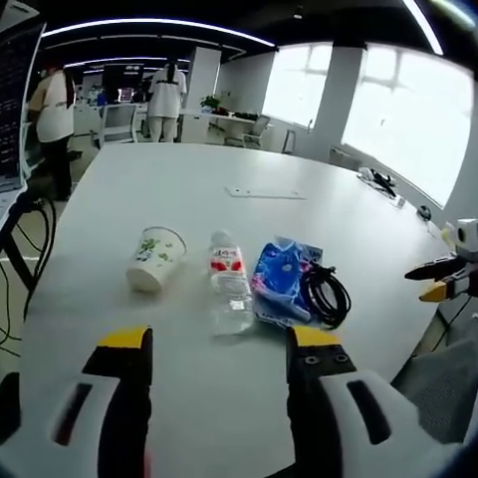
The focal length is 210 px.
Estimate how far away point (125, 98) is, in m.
2.405
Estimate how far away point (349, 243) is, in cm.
49.4
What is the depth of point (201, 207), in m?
0.496
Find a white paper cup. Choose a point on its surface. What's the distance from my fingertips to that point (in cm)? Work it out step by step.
Where the fingertips would meet: at (215, 318), depth ≈ 12.4 cm
White paper cup: at (160, 251), depth ≈ 27.0 cm
Ahead = object depth - fingertip depth = 27.0 - 12.4 = 14.6 cm
Right of the fingertips ≈ -7.6 cm
Down from the fingertips ≈ -3.2 cm
Straight-line distance = √(ahead² + right² + down²) = √(14.6² + (-7.6)² + (-3.2)²) = 16.8 cm
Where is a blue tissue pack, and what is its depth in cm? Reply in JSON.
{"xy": [285, 259], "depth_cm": 35.4}
